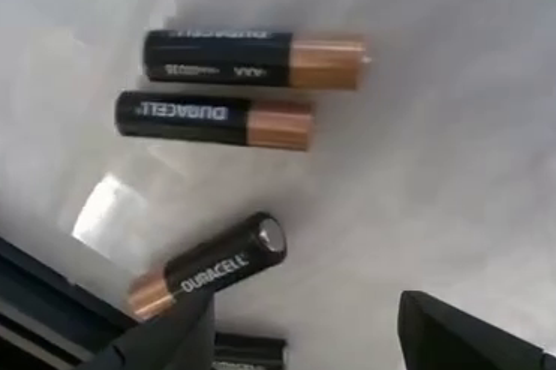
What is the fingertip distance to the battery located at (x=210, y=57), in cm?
5.7
